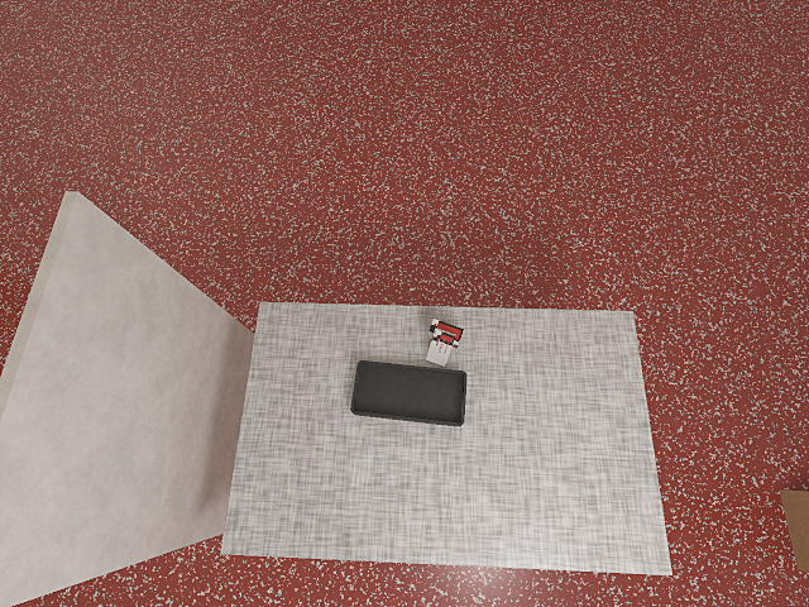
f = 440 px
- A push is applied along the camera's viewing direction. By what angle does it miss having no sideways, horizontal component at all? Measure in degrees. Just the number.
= 20
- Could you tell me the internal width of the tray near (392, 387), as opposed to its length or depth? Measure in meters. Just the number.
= 0.108
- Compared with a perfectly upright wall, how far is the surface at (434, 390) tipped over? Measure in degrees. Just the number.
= 90
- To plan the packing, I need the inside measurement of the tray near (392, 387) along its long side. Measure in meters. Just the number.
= 0.237
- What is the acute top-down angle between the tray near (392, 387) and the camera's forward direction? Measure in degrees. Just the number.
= 79
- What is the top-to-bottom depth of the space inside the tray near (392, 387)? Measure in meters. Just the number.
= 0.023
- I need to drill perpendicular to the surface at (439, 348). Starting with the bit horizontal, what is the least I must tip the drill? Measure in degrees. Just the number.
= 39
